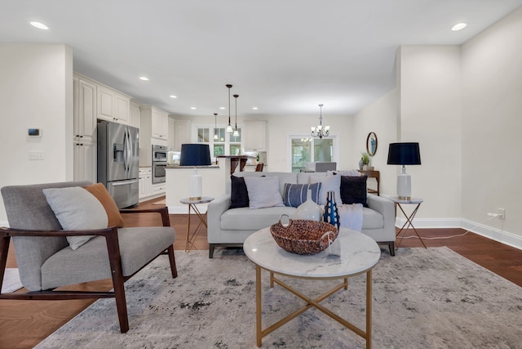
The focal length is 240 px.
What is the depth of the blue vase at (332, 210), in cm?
151.9
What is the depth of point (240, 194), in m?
2.723
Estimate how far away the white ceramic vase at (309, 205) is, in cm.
155.5
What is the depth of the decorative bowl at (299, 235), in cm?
127.1
